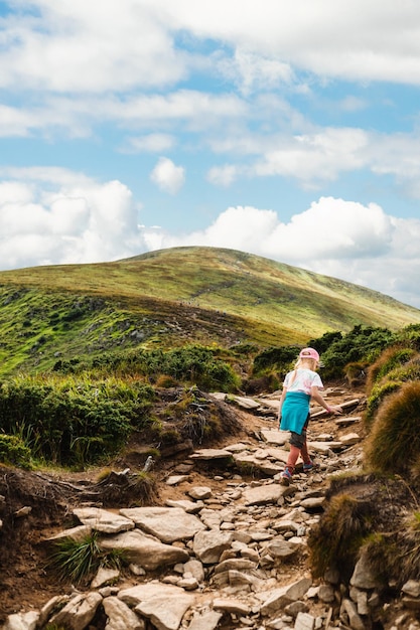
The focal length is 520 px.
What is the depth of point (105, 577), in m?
6.63
